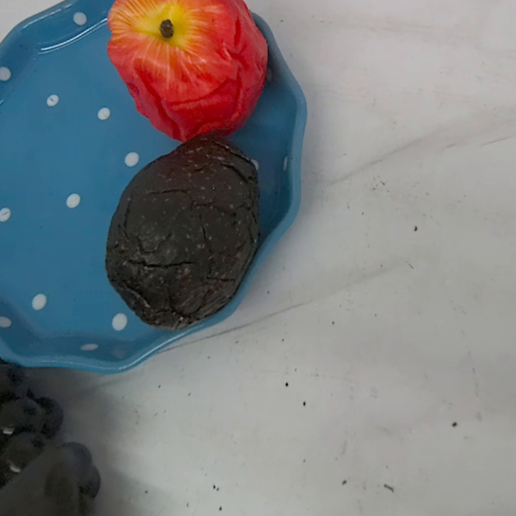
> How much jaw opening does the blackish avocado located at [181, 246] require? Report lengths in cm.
5.6 centimeters
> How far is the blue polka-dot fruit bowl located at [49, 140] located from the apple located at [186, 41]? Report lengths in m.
They're about 0.118 meters apart.
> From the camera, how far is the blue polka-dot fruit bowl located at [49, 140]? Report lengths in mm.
Somewhere near 286 millimeters.
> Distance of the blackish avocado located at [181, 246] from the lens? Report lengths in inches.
That's 7.8 inches.
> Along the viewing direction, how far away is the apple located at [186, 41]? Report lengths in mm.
Around 218 millimeters.
